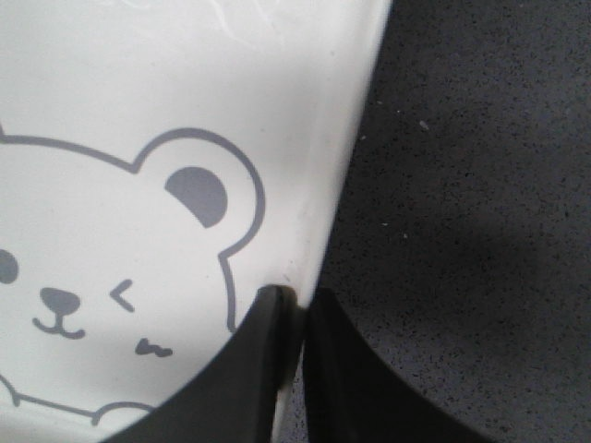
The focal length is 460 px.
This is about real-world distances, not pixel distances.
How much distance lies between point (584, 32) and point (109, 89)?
26.8 centimetres

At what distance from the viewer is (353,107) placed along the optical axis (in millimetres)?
132

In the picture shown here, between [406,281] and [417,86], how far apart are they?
0.115 meters

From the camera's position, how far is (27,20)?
4.62 inches

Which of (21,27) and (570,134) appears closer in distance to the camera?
(21,27)

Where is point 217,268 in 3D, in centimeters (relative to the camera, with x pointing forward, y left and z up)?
(12.6, 2.1, -1.8)

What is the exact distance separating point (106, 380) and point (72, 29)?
98mm

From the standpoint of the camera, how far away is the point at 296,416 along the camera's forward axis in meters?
0.270

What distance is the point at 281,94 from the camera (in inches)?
4.66

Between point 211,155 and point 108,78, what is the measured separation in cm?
3.2

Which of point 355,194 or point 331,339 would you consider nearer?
point 331,339

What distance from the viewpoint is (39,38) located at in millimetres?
118

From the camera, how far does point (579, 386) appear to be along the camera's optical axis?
261mm

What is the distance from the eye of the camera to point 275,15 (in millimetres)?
113

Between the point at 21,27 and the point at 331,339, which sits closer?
the point at 331,339

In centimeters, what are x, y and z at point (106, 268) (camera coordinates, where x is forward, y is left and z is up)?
(12.8, 5.2, -1.8)

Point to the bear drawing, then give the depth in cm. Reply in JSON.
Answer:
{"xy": [112, 295], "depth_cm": 12.9}

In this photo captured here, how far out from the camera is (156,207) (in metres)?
0.123
